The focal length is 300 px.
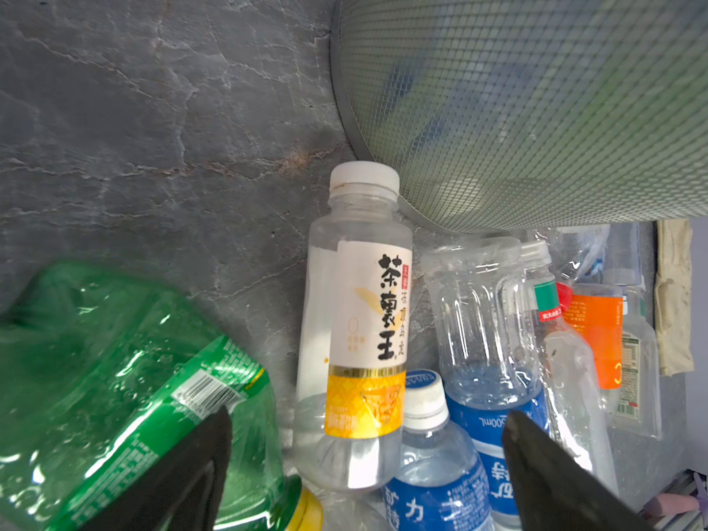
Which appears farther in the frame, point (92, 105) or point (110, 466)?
point (92, 105)

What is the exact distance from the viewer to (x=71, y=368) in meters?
0.106

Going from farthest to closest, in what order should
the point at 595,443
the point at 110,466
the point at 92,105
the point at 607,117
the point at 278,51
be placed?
the point at 595,443 > the point at 278,51 > the point at 92,105 > the point at 110,466 > the point at 607,117

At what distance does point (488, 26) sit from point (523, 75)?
0.021 m

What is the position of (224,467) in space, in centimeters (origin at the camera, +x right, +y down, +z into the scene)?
(-4.0, 5.9, 9.5)

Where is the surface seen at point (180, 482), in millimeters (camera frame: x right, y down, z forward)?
(-42, 49, 74)

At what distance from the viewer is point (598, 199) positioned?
12.9 centimetres

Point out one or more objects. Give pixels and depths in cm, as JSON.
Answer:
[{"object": "blue-labelled bottles", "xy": [480, 423], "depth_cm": 19.0}, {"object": "yellow-white bottle", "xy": [360, 322], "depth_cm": 14.0}, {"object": "crumpled green bottle", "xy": [89, 367], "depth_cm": 11.0}]

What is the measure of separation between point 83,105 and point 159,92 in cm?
3.2

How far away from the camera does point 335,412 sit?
139mm

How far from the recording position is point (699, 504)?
18.81 inches

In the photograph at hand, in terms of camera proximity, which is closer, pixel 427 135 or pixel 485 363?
pixel 427 135

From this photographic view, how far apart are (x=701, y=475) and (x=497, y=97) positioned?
76.5cm

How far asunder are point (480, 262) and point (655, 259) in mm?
473

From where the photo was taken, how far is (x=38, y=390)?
0.101 m

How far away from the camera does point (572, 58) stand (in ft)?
0.305

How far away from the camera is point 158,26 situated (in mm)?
152

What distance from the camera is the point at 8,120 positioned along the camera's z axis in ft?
0.416
